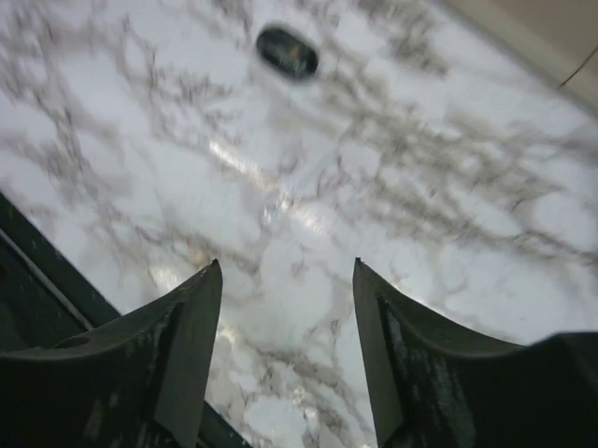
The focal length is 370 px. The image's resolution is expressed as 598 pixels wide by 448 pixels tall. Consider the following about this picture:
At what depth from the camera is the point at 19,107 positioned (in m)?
0.379

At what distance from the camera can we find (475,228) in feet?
1.087

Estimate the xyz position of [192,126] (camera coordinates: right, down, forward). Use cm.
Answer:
(-10.9, -9.9, 36.4)

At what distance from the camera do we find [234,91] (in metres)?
0.368

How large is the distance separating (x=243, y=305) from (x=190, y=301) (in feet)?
0.758

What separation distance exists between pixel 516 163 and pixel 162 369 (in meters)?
0.356

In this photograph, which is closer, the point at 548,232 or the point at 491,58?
the point at 548,232

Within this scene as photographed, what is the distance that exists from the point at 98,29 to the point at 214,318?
15.71 inches

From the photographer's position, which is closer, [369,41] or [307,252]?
[307,252]

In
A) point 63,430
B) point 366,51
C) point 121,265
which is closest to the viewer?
point 63,430

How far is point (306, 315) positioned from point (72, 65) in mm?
356

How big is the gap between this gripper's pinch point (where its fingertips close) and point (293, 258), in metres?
0.188

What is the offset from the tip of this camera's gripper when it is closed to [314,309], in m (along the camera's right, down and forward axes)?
(0.018, 0.055, 0.179)

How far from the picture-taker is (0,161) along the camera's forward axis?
1.214 feet

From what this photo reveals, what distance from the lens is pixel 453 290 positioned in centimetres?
32.3

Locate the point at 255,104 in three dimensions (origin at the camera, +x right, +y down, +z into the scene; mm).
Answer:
(-46, -121, 364)

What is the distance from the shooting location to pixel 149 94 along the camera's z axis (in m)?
0.373

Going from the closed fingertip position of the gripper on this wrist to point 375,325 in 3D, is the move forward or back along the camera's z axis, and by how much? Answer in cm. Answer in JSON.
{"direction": "back", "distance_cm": 4.3}

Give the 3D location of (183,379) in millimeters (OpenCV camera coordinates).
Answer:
(-33, 43, 101)

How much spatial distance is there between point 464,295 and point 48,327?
381 millimetres

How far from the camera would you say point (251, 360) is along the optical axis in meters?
0.323

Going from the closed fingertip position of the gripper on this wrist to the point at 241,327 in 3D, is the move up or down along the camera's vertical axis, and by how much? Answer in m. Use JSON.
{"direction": "down", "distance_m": 0.071}

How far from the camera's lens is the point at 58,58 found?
0.386 metres

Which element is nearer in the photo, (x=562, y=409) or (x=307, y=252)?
(x=562, y=409)

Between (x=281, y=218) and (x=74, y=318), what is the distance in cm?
21.4

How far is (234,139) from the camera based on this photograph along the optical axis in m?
0.359

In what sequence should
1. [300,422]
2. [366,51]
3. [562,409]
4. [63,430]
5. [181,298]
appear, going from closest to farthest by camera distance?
[562,409] < [63,430] < [181,298] < [300,422] < [366,51]
